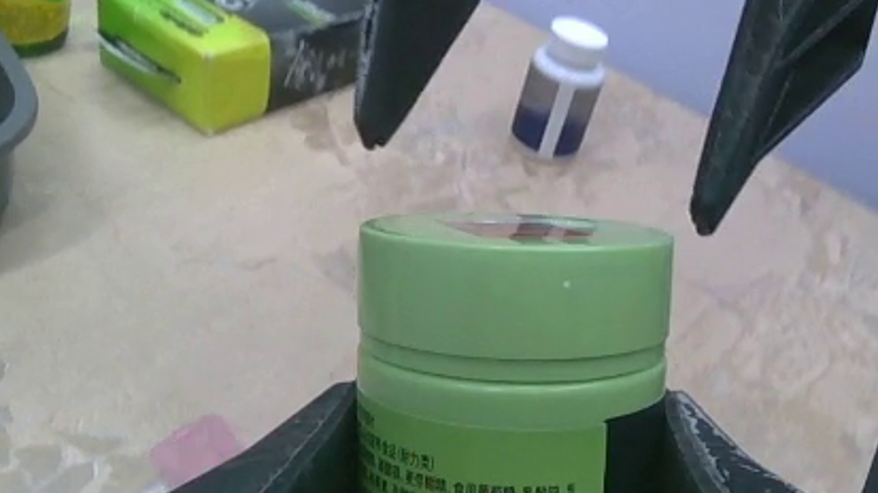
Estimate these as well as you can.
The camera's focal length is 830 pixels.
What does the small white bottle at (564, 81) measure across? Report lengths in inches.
1.9
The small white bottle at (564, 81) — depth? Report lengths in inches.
21.0
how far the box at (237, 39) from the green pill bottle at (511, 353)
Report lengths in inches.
17.1
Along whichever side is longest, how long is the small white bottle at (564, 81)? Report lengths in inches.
3.6
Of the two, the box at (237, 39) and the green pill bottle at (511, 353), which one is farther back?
box
